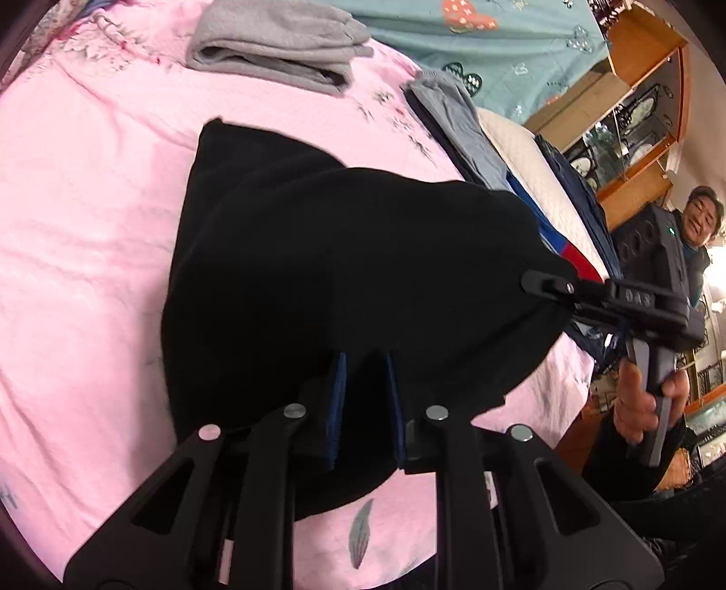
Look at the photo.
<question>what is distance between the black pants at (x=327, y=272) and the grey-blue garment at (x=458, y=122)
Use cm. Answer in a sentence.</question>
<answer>The distance is about 52.9 cm.</answer>
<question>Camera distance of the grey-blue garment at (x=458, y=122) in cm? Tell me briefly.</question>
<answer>Depth: 47.5 cm.</answer>
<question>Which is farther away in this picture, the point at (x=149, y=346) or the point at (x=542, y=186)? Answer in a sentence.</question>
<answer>That's the point at (x=542, y=186).</answer>
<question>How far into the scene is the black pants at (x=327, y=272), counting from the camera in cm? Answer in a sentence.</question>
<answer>That's 12.6 cm.</answer>
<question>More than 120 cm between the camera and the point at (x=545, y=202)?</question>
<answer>no</answer>
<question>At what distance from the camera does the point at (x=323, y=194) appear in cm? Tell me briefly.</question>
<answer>About 13.9 cm from the camera.</answer>
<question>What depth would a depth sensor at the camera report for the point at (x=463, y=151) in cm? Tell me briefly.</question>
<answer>Roughly 43.6 cm from the viewpoint.</answer>
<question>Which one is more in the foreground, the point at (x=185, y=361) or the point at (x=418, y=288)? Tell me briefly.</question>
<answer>The point at (x=185, y=361).</answer>
